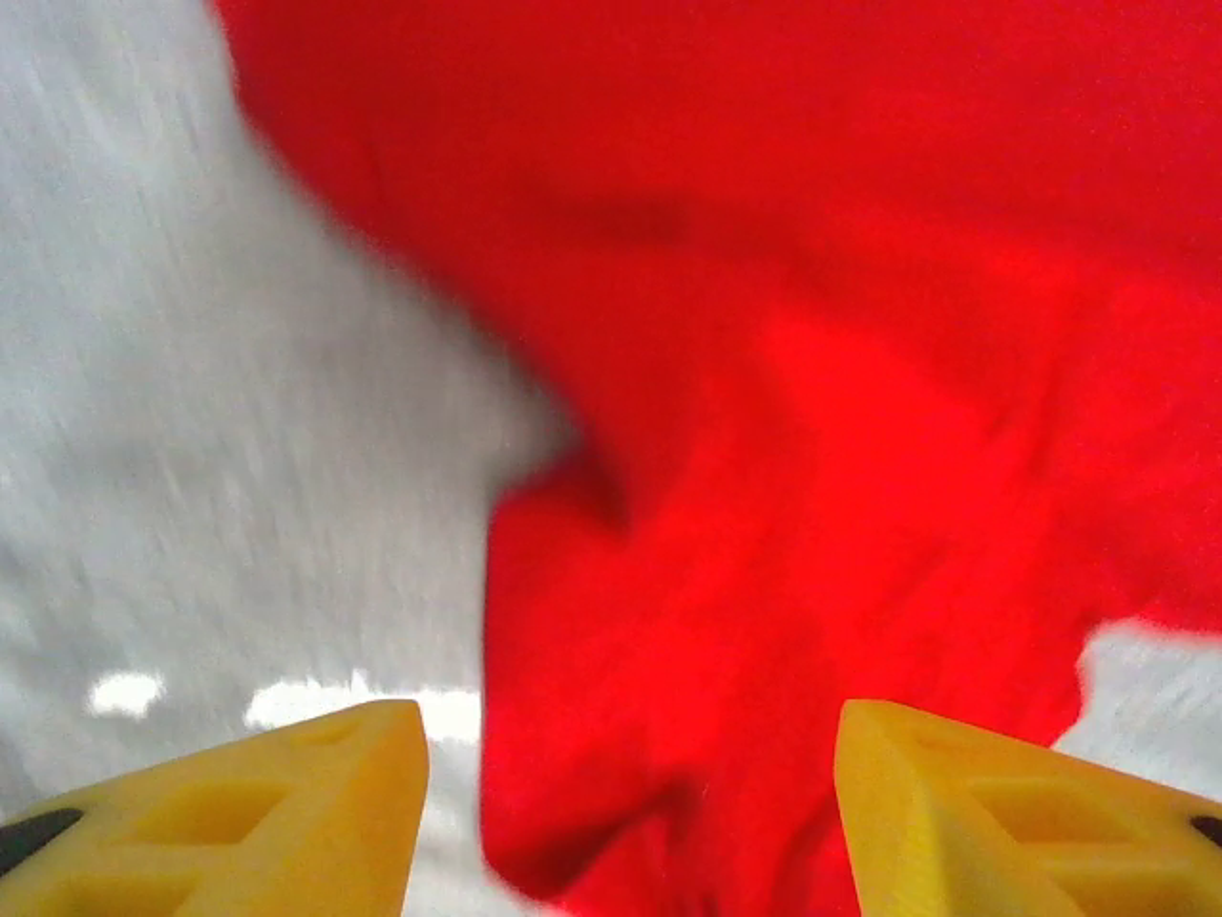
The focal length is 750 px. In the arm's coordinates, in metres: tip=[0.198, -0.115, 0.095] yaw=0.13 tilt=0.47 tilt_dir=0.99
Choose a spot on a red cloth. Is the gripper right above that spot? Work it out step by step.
Red cloth: at (860, 276)
Going straight down, the gripper lands at: (512, 576)
Error right in the image ≈ 0.087 m
Error up in the image ≈ 0.072 m
Image right, in the arm's axes = (cos(yaw), sin(yaw)) = (cos(0.13), sin(0.13)) = (0.992, 0.130)
Image up, in the arm's axes = (-sin(yaw), cos(yaw)) = (-0.130, 0.992)
Move = error right × image right + error up × image up = 0.087 × (0.992, 0.130) + 0.072 × (-0.130, 0.992) = (0.077, 0.083) m
New position = tip + move = (0.198, -0.115) + (0.077, 0.083) = (0.275, -0.032) m
Length of the move = √(0.077² + 0.083²) = 0.113 m
Lined up (within 0.02 m)? 0.113 ≥ 0.02, so no
